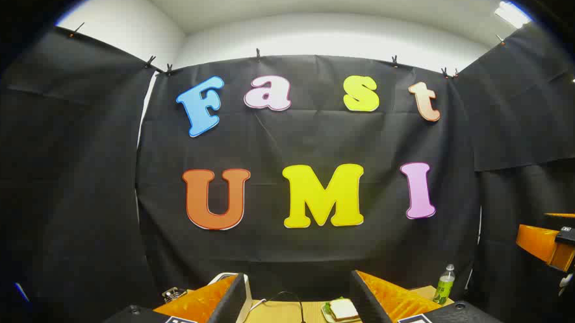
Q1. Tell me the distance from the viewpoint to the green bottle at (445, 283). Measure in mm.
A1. 422 mm, roughly.

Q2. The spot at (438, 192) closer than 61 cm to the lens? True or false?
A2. False

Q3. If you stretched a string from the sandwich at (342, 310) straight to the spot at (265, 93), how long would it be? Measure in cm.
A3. approx 104.2 cm

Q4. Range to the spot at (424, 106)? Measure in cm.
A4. Somewhere near 88.7 cm.

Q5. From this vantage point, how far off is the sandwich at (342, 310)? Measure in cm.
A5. Close to 49.7 cm.

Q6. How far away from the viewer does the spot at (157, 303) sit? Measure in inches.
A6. The spot at (157, 303) sits about 24.2 in away.

